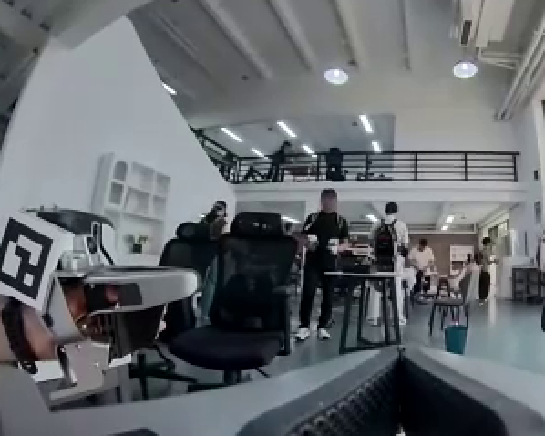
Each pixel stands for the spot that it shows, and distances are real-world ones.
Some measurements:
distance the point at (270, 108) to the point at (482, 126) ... 637.5 cm
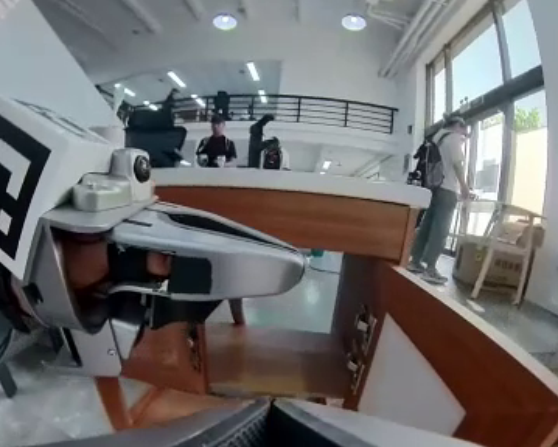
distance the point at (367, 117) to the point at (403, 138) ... 127.2 cm
